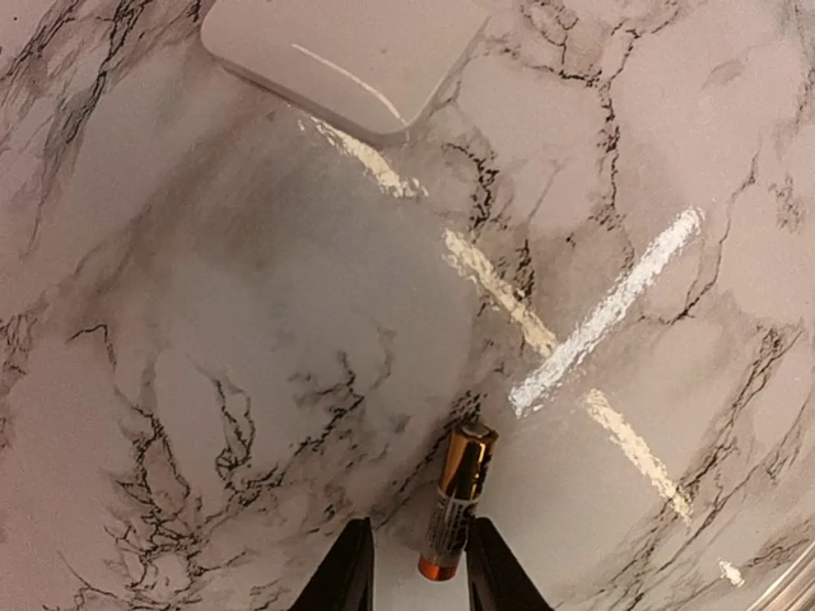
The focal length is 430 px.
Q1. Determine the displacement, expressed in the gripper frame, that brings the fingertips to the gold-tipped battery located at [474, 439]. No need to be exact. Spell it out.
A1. right: twelve millimetres, up: twenty-five millimetres, forward: eight millimetres

